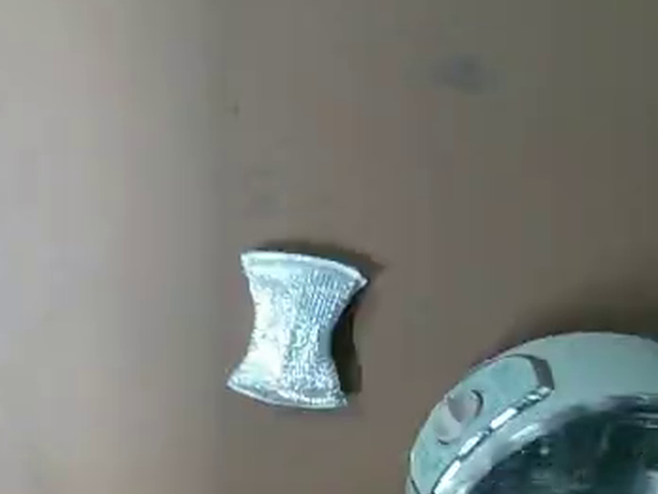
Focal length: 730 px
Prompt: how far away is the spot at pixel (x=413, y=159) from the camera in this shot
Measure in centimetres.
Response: 54.2

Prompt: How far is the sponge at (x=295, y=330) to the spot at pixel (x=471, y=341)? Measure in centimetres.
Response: 13.3

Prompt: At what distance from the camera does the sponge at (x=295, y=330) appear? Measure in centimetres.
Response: 54.9

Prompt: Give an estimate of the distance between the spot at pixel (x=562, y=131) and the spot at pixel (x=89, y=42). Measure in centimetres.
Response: 33.7

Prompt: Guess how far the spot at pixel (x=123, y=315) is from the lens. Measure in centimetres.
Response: 56.3

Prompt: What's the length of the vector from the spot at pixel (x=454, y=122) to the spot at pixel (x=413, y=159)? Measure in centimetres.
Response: 3.7

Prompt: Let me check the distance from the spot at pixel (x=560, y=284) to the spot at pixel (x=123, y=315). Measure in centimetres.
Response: 32.9

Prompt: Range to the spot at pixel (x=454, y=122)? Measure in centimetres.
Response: 53.8

